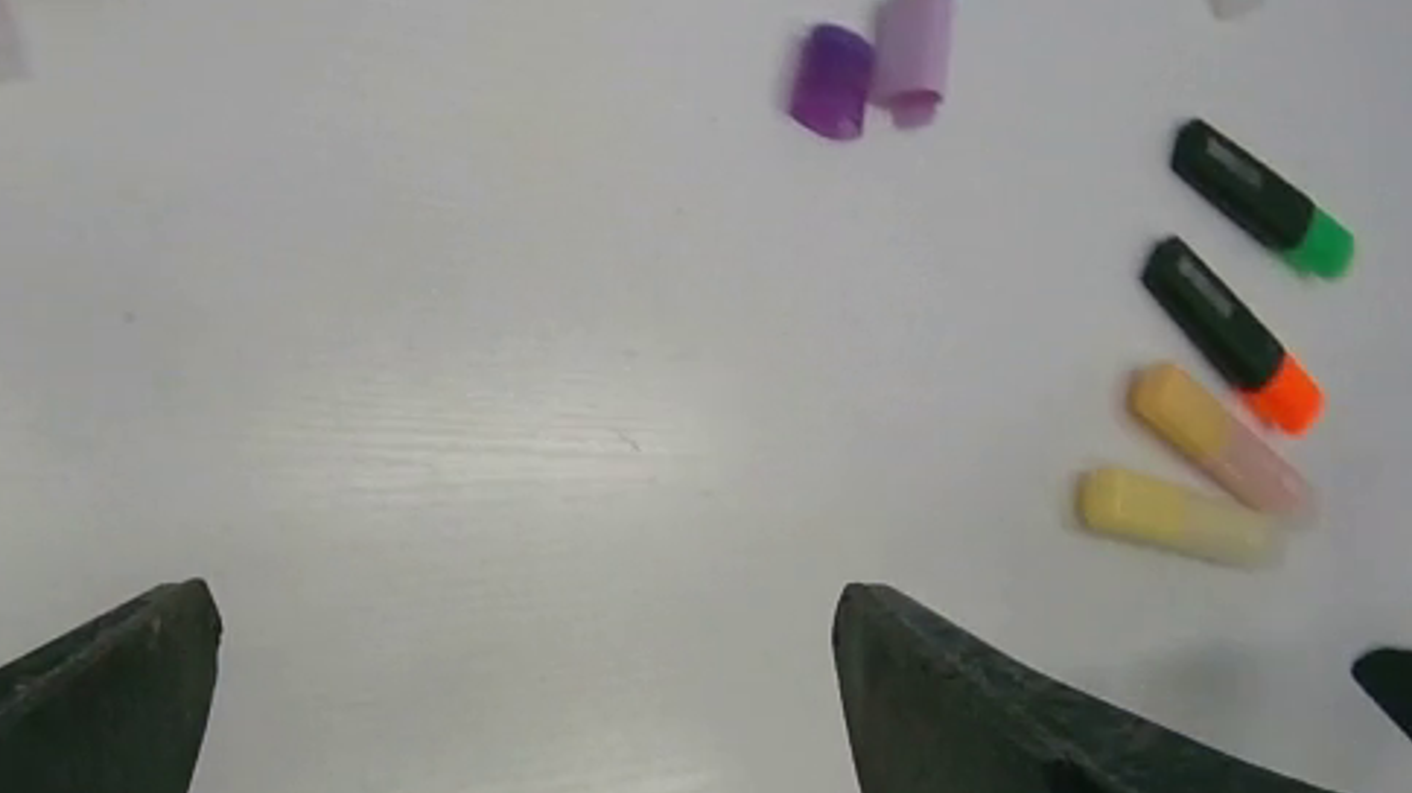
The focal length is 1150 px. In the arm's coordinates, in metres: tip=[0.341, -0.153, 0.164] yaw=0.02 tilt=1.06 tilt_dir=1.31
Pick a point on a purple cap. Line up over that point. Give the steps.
Purple cap: at (835, 56)
Where the gripper would land: (267, 600)
Offset right in the picture ≈ 0.176 m
Offset up in the picture ≈ 0.176 m
Picture right, in the arm's axes = (cos(yaw), sin(yaw)) = (cos(0.02), sin(0.02)) = (1.000, 0.020)
Picture up, in the arm's axes = (-sin(yaw), cos(yaw)) = (-0.020, 1.000)
Move = offset right · picture right + offset up · picture up = 0.176 · (1.000, 0.020) + 0.176 · (-0.020, 1.000) = (0.172, 0.180) m
Goal = tip + move = (0.341, -0.153) + (0.172, 0.180) = (0.513, 0.027) m
Length of the move = √(0.172² + 0.180²) = 0.249 m
Lined up to begin with (within 0.02 m)? 0.249 ≥ 0.02, so no
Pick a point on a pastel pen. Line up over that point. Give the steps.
Pastel pen: at (1238, 185)
Where the gripper would land: (267, 600)
Offset right in the picture ≈ 0.389 m
Offset up in the picture ≈ 0.169 m
Picture right, in the arm's axes = (cos(yaw), sin(yaw)) = (cos(0.02), sin(0.02)) = (1.000, 0.020)
Picture up, in the arm's axes = (-sin(yaw), cos(yaw)) = (-0.020, 1.000)
Move = offset right · picture right + offset up · picture up = 0.389 · (1.000, 0.020) + 0.169 · (-0.020, 1.000) = (0.386, 0.177) m
Goal = tip + move = (0.341, -0.153) + (0.386, 0.177) = (0.727, 0.024) m
Length of the move = √(0.386² + 0.177²) = 0.425 m
Lined up to begin with (within 0.02 m)? 0.425 ≥ 0.02, so no
